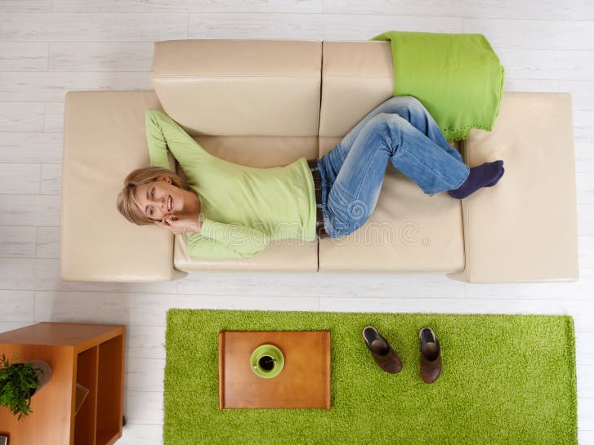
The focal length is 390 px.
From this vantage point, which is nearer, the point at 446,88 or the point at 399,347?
the point at 446,88

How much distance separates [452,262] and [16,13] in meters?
2.80

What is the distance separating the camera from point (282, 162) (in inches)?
71.6

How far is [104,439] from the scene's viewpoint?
1919 millimetres

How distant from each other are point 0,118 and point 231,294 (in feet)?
5.53

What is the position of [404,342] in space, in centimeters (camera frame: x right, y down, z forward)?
(58, 65, 208)

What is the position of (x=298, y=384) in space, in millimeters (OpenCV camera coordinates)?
(9, 818, 1963)

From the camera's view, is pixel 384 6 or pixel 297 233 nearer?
pixel 297 233

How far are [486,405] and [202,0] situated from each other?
2.76m

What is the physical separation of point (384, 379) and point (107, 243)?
1.52m

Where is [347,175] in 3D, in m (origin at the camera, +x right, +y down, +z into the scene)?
(0.21, -0.19, 1.57)

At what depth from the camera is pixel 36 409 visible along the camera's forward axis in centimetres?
158

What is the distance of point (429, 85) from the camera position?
149 centimetres

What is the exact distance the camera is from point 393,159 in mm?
1562

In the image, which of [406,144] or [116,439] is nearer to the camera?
[406,144]

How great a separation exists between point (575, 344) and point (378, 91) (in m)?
1.74

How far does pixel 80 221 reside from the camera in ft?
5.55

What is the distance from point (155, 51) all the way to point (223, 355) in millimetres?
1434

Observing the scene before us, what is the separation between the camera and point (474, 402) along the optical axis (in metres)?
2.04

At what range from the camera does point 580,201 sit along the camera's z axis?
2.14 metres

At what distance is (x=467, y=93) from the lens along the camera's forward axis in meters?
1.49
